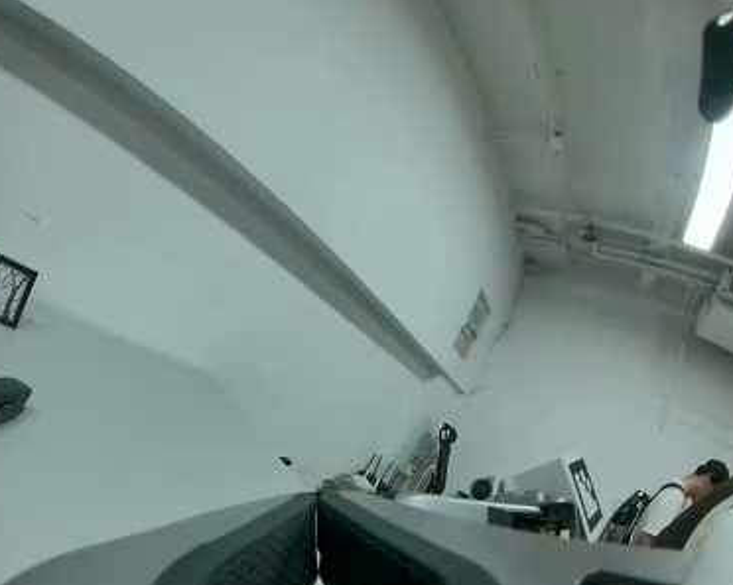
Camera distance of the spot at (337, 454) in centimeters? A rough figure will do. 174
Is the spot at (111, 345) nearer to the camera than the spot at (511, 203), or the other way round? spot at (111, 345)
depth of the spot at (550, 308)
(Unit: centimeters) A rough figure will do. 283
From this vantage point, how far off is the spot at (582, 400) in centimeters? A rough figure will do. 221
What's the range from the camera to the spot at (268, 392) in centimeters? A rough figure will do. 127
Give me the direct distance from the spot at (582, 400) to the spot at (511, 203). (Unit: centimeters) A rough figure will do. 175
